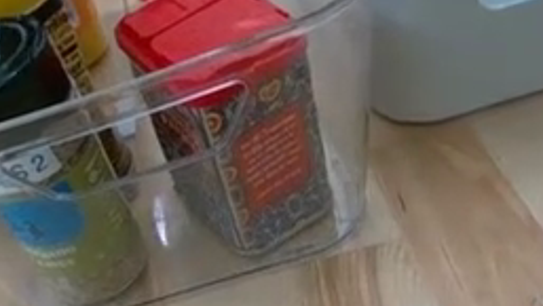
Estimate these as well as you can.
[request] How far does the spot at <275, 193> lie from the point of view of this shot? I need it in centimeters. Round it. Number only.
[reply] 24
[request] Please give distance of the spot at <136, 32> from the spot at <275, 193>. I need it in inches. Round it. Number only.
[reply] 3
